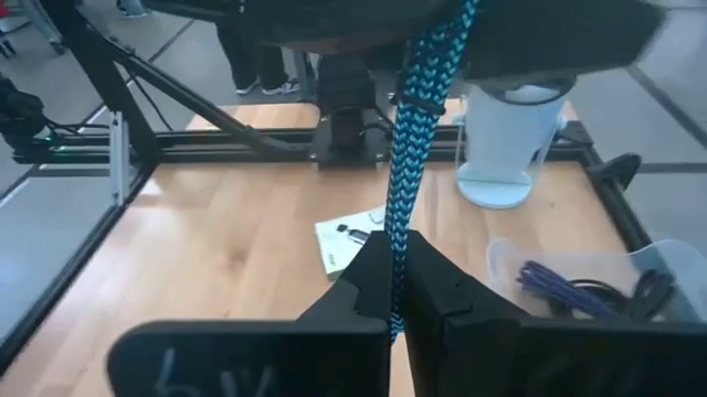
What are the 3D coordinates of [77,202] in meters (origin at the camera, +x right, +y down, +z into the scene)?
(-0.457, 0.005, 0.595)

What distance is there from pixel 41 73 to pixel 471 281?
13.939 ft

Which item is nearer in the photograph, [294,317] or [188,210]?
[294,317]

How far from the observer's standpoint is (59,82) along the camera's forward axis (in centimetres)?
294.9

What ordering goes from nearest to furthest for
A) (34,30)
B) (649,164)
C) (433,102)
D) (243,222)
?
(433,102), (243,222), (649,164), (34,30)

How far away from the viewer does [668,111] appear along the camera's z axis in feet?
6.24

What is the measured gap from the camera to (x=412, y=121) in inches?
3.52

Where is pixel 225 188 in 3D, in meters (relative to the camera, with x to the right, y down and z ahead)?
(-0.207, -0.018, 0.589)

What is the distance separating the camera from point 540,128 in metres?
0.41

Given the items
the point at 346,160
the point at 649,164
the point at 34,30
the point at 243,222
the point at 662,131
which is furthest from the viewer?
the point at 34,30

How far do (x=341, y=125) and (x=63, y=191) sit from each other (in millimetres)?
501

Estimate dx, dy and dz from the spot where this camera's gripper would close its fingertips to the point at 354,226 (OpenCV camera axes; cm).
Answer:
(-0.9, 1.8, 37.4)

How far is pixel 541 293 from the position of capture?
0.39 m

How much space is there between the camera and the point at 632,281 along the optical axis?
0.41m

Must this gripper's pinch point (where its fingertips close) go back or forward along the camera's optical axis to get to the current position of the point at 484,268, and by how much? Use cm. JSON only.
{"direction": "forward", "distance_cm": 33.1}

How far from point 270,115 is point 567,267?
0.59m

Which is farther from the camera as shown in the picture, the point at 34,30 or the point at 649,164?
the point at 34,30

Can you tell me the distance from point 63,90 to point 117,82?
120.35 inches

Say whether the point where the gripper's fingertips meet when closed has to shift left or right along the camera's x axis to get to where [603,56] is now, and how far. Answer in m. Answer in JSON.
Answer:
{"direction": "right", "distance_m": 0.056}

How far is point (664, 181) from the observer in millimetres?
1549

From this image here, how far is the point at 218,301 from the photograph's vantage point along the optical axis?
43.7 centimetres

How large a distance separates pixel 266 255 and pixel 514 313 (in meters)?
0.45

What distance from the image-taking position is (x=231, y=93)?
99.00 inches

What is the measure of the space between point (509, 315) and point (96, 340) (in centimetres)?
50.0

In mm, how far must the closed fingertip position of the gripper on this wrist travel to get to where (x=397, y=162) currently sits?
32

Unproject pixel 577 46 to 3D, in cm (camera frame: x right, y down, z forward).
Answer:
(6.2, -4.2, 9.8)

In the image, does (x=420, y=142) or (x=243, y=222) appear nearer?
(x=420, y=142)
